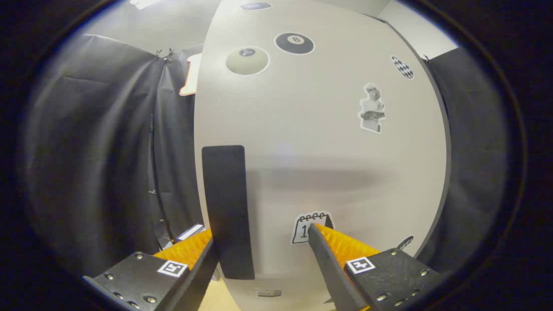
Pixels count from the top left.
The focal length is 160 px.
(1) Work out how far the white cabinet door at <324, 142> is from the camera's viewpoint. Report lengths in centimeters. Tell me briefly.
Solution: About 15.2 cm.
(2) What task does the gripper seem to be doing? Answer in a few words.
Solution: reaching to open a door
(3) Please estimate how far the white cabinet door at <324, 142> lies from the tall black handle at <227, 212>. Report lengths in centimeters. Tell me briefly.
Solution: My estimate is 11.3 cm.
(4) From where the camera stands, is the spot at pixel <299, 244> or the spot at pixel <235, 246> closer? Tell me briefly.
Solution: The spot at pixel <235, 246> is nearer the lens.
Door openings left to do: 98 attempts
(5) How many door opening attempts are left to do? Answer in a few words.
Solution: 98 attempts
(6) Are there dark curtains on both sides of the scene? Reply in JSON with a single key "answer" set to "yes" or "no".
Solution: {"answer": "yes"}
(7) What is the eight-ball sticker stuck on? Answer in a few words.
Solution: the white door
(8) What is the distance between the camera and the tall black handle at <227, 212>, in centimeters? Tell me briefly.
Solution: Looks like 11.8 cm.
